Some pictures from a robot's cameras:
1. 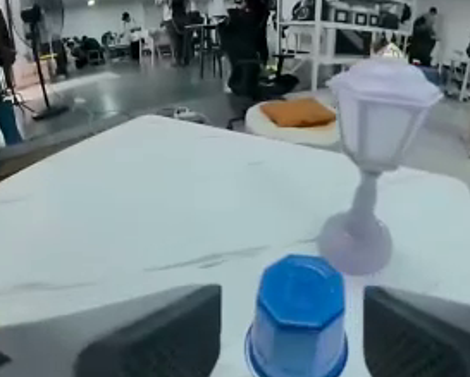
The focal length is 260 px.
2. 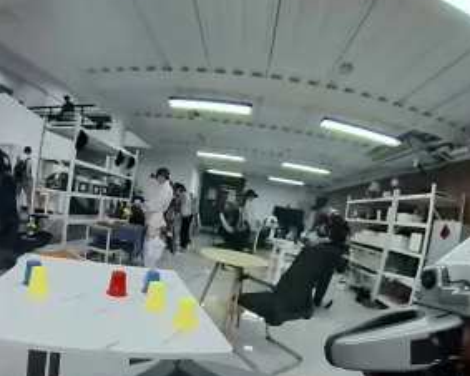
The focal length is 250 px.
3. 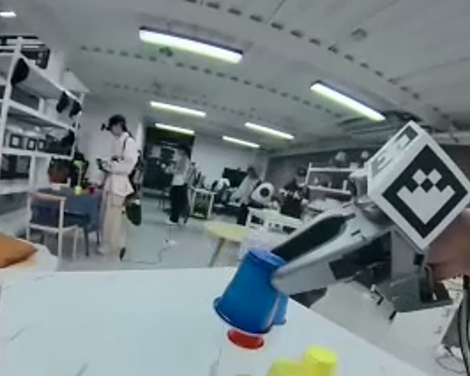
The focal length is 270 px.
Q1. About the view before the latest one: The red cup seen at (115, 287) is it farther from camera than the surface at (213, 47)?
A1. no

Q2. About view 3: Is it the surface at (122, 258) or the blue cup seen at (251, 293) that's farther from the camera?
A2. the surface at (122, 258)

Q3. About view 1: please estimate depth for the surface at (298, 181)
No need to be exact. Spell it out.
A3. fourteen inches

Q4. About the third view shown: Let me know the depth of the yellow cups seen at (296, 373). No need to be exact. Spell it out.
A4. ten inches

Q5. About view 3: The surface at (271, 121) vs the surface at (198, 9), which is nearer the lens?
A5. the surface at (198, 9)

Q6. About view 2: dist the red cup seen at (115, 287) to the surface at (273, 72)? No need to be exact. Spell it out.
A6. one hundred twenty-eight inches

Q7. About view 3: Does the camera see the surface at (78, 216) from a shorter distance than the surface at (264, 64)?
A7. yes

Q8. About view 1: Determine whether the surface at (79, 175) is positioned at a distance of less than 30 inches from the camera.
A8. yes

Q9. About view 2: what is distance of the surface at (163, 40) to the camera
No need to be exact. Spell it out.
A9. one hundred seven inches

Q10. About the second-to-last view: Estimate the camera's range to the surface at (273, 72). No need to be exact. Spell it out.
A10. one hundred twenty-eight inches

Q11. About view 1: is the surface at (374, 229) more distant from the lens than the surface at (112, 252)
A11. no

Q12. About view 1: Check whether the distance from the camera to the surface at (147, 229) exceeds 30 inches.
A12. no

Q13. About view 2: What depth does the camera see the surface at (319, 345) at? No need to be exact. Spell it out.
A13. eighty-eight inches

